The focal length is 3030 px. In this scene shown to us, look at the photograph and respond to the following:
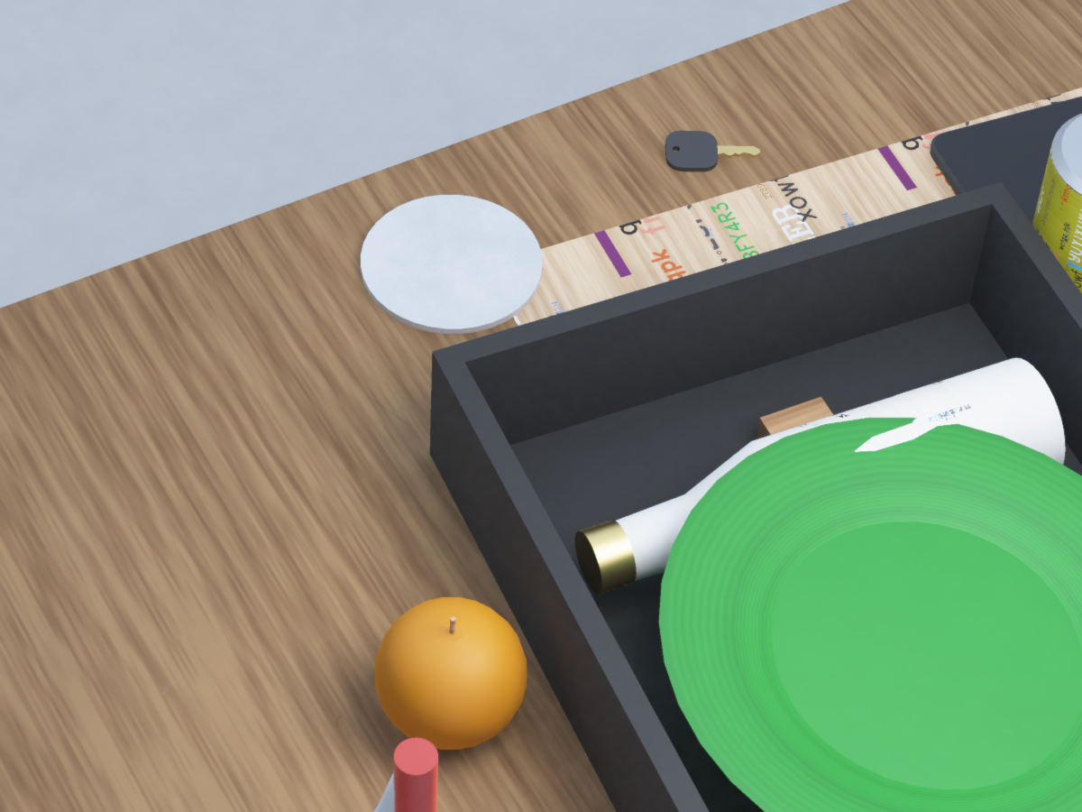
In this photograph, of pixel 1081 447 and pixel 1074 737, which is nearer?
pixel 1074 737

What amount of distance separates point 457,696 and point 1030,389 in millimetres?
315

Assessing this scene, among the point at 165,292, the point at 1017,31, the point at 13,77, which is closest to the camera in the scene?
the point at 165,292

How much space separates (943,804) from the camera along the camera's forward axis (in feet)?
4.21

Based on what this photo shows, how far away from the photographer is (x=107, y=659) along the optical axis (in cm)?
137.0

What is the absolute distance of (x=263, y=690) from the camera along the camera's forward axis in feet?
4.47

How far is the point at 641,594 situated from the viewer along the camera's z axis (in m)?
1.40

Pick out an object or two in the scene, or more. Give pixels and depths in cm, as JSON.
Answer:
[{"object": "coaster", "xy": [451, 264], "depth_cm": 152.7}]

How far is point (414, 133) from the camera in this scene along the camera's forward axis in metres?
2.68

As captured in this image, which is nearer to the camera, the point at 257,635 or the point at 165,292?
the point at 257,635

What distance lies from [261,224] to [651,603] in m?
0.30

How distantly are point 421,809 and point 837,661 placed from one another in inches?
19.34

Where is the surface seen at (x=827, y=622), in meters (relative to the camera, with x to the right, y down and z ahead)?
(0.126, 0.095, 1.336)

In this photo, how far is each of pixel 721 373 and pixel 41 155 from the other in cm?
128.4

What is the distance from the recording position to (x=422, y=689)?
1305mm

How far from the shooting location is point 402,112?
2692mm

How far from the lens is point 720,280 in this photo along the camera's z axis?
1.43m

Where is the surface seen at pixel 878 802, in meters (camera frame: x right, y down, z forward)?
(0.142, 0.167, 1.276)
